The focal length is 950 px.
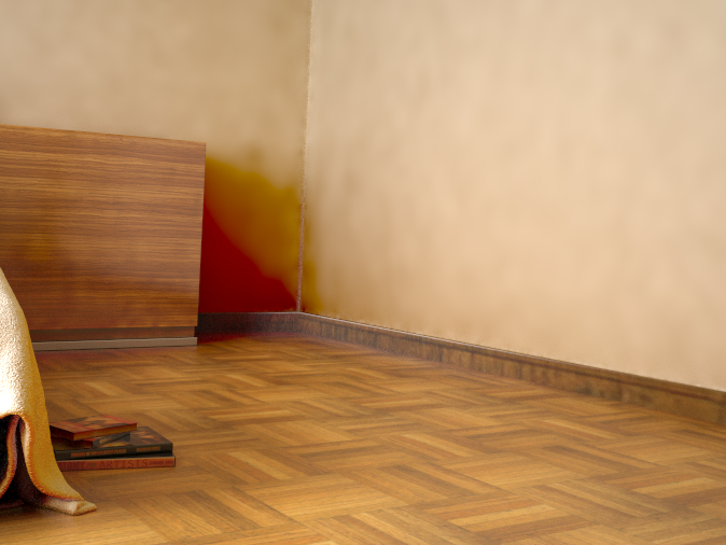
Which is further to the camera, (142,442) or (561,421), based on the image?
(561,421)

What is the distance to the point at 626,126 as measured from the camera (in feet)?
10.8

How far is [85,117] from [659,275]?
261 centimetres

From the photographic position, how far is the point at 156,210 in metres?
4.06

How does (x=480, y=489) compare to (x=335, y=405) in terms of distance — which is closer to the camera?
(x=480, y=489)

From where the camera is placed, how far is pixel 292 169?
495cm

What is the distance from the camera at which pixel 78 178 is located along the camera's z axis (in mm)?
3850

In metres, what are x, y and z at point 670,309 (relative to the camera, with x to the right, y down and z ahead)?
(0.99, 0.11, 3.15)

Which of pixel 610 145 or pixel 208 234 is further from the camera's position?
pixel 208 234

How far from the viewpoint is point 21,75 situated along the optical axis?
411 cm

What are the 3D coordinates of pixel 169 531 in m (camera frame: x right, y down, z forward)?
(-0.34, 0.45, 1.72)

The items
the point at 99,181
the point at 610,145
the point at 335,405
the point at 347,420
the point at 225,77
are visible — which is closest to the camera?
the point at 347,420

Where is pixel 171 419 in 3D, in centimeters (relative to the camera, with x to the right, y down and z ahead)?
(-53, 40, 266)

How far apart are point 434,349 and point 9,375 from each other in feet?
8.60

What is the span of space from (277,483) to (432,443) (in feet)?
1.91

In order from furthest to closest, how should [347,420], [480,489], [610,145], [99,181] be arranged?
1. [99,181]
2. [610,145]
3. [347,420]
4. [480,489]

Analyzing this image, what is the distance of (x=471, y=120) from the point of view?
12.9 feet

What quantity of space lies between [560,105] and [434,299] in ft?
3.42

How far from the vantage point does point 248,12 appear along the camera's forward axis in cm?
473

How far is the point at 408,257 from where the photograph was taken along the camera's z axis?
426 cm

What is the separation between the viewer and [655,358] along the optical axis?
126 inches

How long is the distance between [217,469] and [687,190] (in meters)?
1.79

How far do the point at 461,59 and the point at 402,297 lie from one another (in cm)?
109
